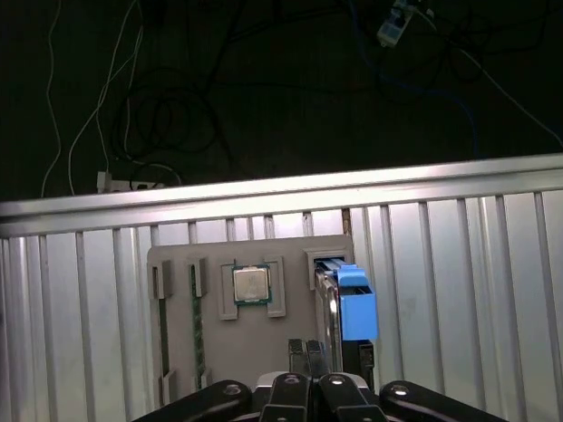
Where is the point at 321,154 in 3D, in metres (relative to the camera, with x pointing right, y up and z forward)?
(0.135, 0.192, 1.219)

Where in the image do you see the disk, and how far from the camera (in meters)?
[344,307], 0.206 meters

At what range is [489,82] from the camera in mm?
1226

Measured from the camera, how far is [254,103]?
1.232 m

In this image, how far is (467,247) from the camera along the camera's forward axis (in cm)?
36.5

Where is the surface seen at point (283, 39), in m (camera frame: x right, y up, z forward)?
(0.006, 0.592, 1.239)

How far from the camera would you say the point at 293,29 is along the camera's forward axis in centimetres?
123.9

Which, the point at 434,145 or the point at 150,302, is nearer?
the point at 150,302

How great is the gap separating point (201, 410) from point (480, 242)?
0.352 meters

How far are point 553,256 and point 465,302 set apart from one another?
0.339 feet

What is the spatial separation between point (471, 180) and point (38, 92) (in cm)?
144.4

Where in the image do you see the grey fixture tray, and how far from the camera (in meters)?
[258, 349], 0.354 meters

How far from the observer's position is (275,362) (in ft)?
1.156

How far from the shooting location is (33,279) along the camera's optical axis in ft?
1.217

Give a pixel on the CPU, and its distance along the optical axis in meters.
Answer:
(250, 284), 0.347 meters

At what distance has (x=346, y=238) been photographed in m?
0.362

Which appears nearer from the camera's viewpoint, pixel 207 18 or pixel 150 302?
pixel 150 302

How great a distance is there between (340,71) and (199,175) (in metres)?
0.599

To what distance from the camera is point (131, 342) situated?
36.6 cm

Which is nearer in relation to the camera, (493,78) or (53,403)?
(53,403)
